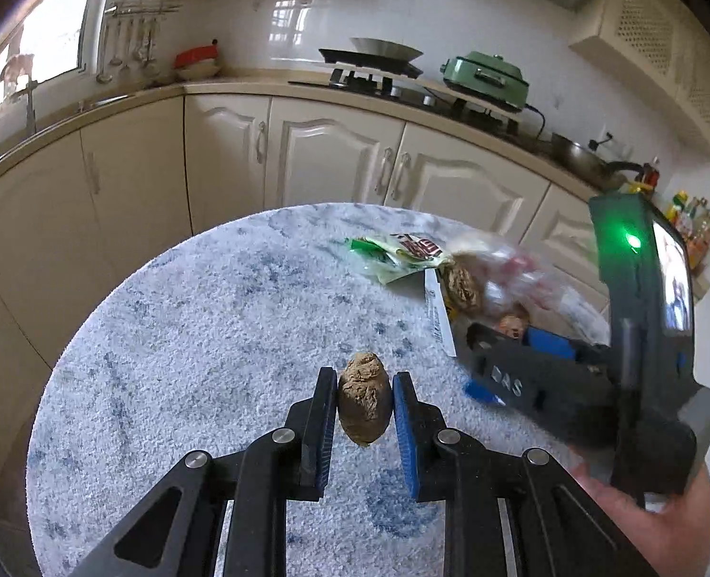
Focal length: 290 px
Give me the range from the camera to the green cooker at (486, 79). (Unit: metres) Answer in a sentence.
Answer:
From the lens, the green cooker at (486, 79) is about 0.606 metres away.
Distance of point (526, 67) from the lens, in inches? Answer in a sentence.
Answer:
Point (526, 67) sits 32.3 inches from the camera.
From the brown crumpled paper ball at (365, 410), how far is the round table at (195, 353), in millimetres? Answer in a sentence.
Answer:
Taking depth into account, the brown crumpled paper ball at (365, 410) and the round table at (195, 353) are 126 millimetres apart.
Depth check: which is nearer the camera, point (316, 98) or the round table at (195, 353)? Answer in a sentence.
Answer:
Of point (316, 98) and the round table at (195, 353), nearest the camera position is the round table at (195, 353).
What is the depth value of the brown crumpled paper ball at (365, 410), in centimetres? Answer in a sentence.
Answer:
The brown crumpled paper ball at (365, 410) lies at roughly 10.3 centimetres from the camera.
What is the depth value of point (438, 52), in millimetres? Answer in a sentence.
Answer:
Point (438, 52) appears at a camera distance of 926 millimetres.
